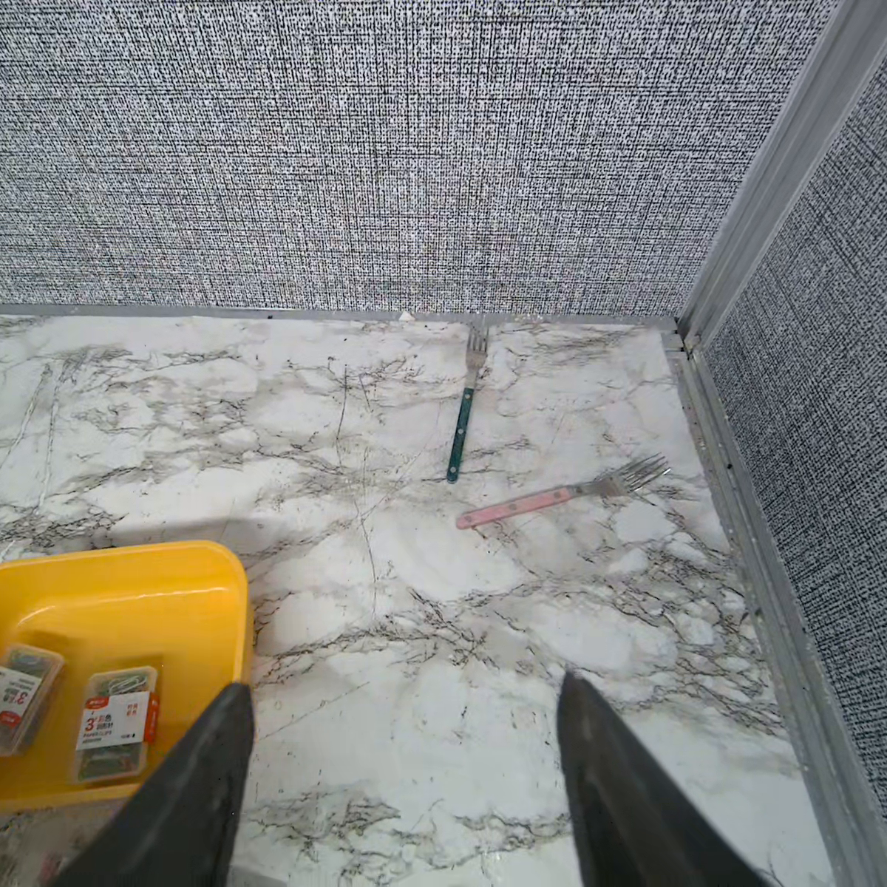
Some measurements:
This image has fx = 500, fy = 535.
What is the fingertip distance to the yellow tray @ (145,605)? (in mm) Roughly 440 millimeters
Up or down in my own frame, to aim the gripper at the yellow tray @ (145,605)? Down
